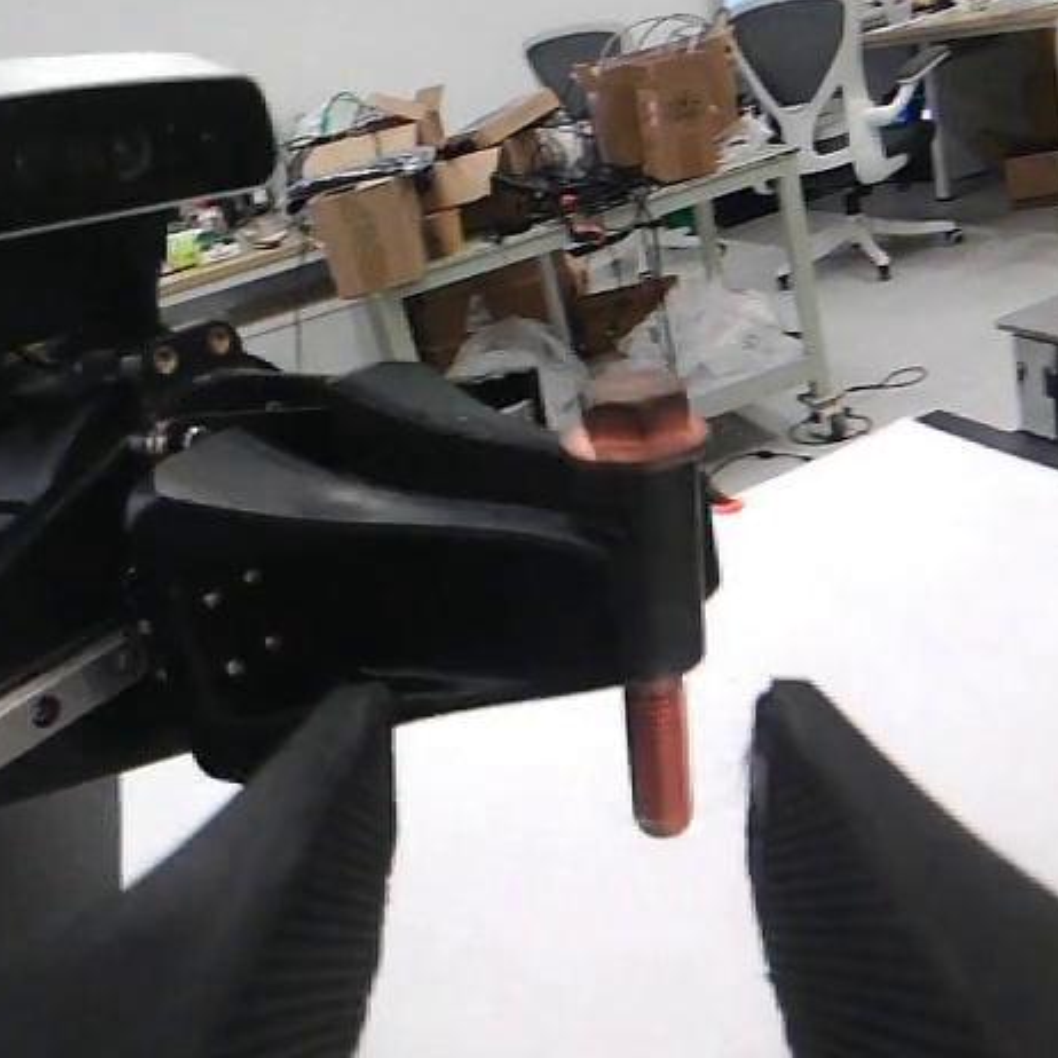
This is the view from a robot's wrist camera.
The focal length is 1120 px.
The brown cardboard box at (367, 223) — how wide is it in reality? Tell me briefly. Answer: The brown cardboard box at (367, 223) measures 0.19 m across.
